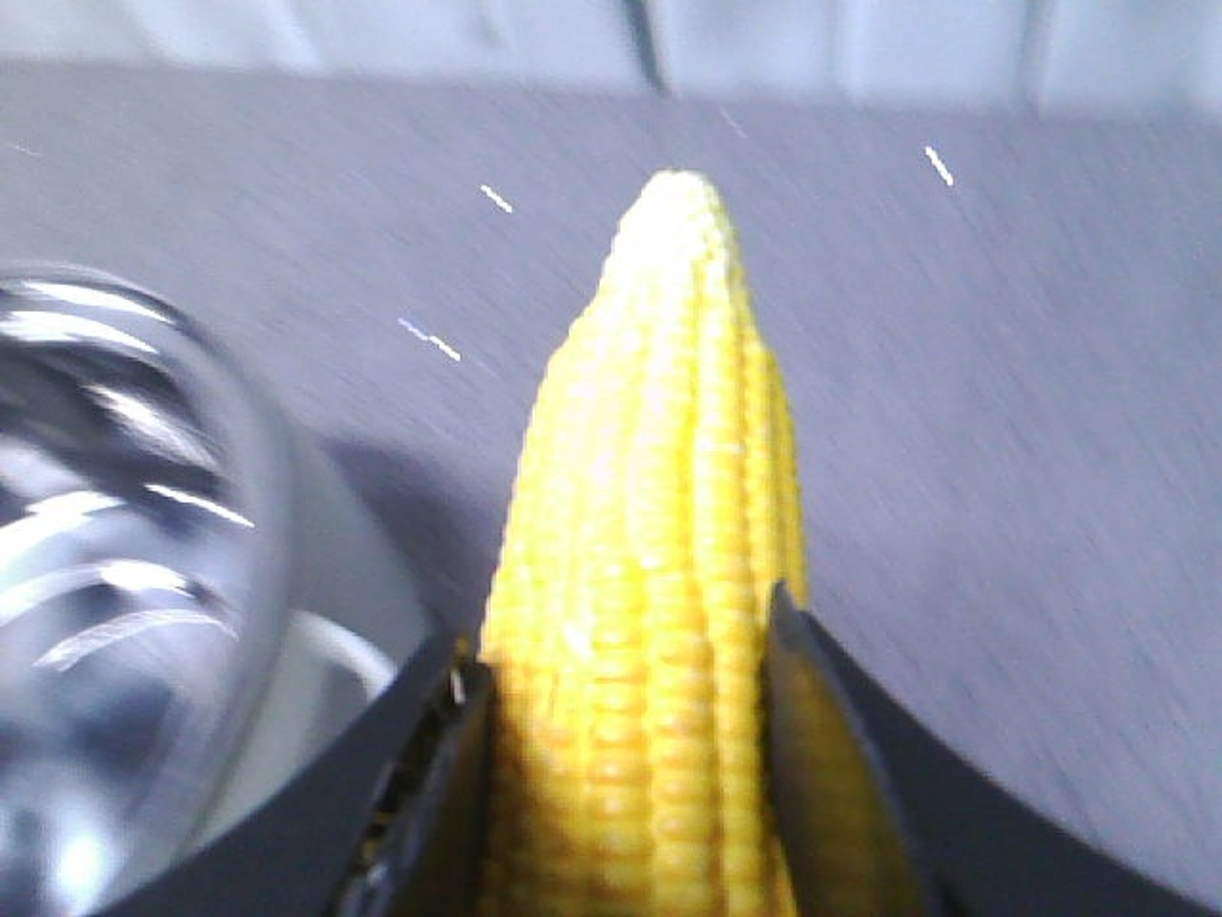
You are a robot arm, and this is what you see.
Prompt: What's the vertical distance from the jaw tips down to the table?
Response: around 20.2 cm

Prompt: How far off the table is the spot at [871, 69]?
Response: around 1.7 cm

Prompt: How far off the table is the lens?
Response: around 31.3 cm

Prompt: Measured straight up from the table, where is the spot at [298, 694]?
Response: around 12.3 cm

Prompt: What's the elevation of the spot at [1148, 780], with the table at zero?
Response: around 0.0 cm

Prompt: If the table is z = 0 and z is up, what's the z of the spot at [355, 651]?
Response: around 12.2 cm

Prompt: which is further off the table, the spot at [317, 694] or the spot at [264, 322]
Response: the spot at [317, 694]

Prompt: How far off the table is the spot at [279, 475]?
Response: around 13.9 cm

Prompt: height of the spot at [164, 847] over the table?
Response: around 13.4 cm

